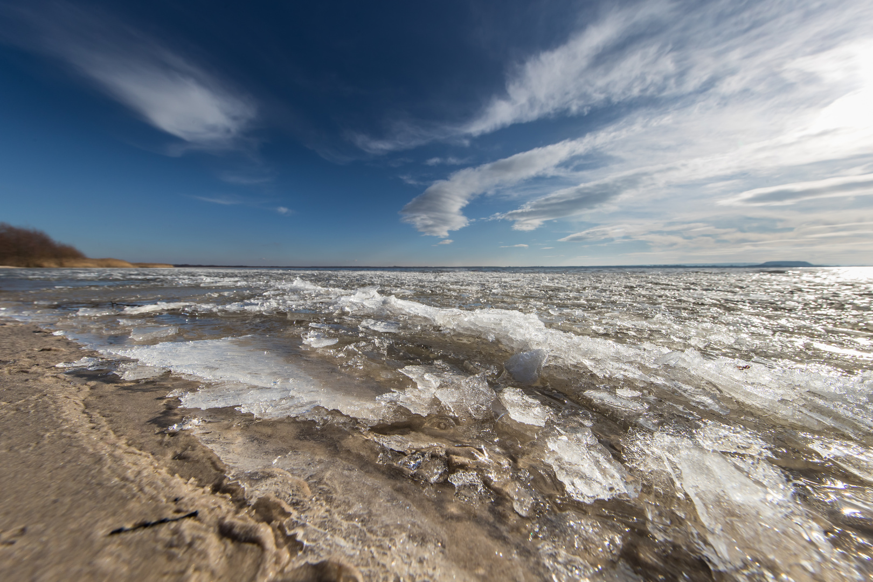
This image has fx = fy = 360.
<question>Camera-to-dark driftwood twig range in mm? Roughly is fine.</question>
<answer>593 millimeters</answer>
